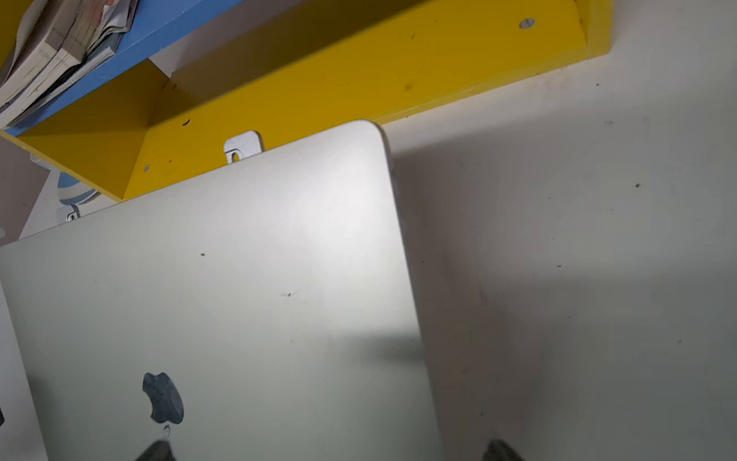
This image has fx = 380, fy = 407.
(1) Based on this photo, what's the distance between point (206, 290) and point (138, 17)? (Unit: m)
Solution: 0.221 m
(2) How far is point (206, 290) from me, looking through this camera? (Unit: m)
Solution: 0.179 m
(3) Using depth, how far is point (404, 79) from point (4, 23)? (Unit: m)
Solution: 0.406 m
